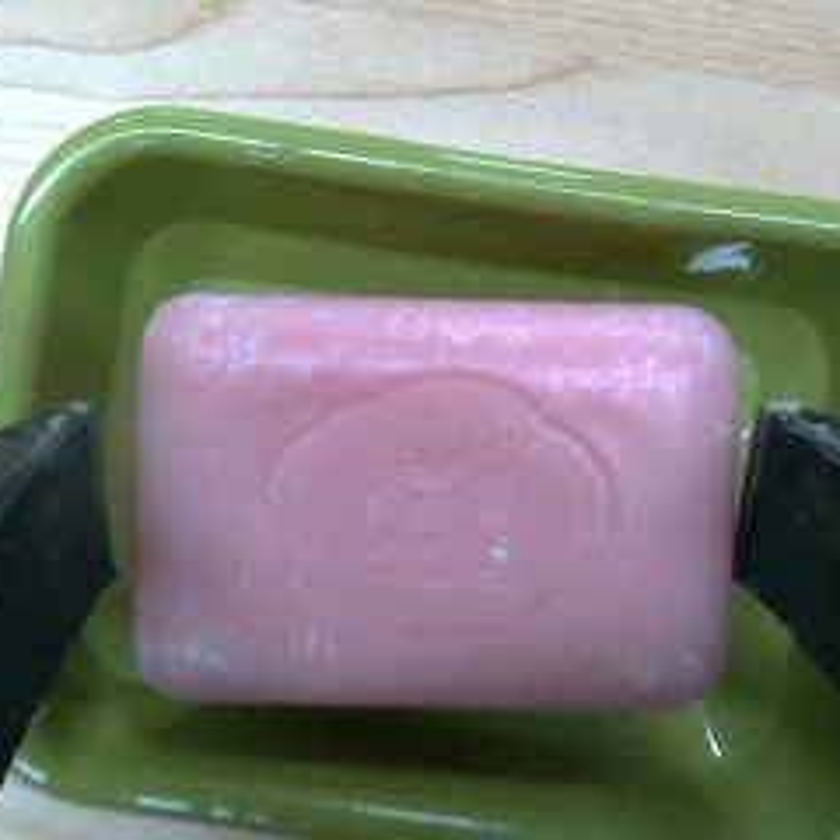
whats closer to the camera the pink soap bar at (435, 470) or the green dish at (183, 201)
pink soap bar
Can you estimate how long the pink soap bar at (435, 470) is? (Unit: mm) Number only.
61
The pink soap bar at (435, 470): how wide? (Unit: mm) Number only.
41
